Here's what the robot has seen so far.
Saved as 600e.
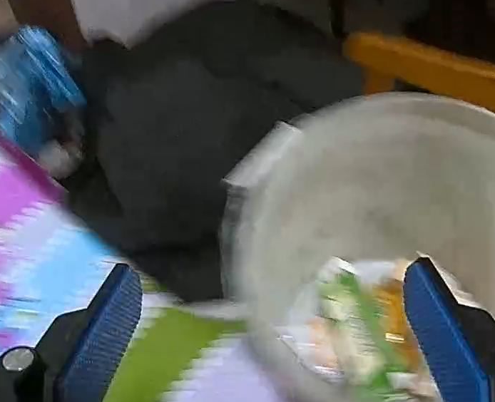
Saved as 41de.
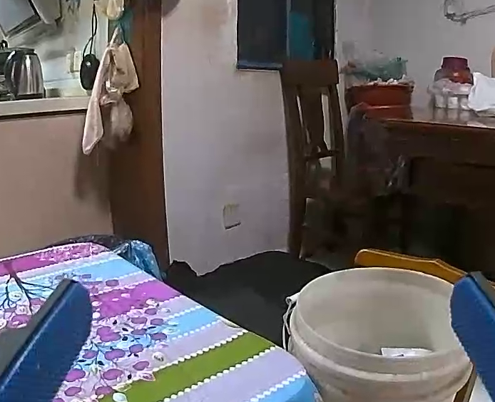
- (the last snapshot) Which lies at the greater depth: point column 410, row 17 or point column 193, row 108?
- Point column 410, row 17
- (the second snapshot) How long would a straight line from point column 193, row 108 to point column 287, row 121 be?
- 510 millimetres
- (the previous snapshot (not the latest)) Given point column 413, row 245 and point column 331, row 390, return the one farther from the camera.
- Point column 413, row 245
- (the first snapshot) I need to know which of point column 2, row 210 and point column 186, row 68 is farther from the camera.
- Point column 186, row 68
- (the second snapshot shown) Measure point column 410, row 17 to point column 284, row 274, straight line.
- 1471 millimetres
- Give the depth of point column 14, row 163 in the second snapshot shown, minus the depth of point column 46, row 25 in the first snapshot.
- 289 millimetres
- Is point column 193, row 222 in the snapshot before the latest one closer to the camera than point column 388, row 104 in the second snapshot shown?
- Yes
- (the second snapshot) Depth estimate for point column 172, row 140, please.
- 1448 millimetres
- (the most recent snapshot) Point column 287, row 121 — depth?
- 1846 millimetres
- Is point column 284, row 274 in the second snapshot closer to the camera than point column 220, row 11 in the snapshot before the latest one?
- No
